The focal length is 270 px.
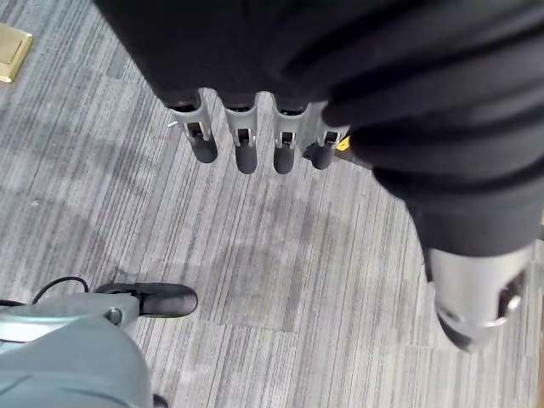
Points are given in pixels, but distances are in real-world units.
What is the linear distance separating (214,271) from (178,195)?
0.584ft

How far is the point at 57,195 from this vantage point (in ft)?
1.680

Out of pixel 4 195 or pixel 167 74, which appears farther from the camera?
pixel 4 195

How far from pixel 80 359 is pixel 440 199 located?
0.208 meters

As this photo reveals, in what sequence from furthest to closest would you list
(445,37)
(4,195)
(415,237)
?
(415,237), (4,195), (445,37)

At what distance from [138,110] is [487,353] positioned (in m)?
1.172

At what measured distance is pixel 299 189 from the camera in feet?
2.060

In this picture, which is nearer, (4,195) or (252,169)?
(252,169)

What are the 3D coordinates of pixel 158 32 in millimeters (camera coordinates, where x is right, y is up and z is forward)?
(-29, 46, 65)

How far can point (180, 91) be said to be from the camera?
8.8 centimetres

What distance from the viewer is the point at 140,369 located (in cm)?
19.3

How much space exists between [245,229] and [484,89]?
554 mm

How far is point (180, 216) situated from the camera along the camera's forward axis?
55.8 cm

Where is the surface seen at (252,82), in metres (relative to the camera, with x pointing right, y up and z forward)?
(-0.007, 0.040, 0.077)

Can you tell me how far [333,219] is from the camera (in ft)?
2.133

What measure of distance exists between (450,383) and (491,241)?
939 millimetres

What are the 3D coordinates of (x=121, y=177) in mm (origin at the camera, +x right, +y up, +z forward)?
(-317, 86, 540)

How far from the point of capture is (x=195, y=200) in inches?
22.33

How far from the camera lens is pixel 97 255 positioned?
20.43 inches

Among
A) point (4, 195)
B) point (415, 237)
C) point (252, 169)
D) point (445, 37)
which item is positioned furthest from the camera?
point (415, 237)

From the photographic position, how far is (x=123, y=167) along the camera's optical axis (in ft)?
1.780

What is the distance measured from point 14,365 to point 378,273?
2.230ft
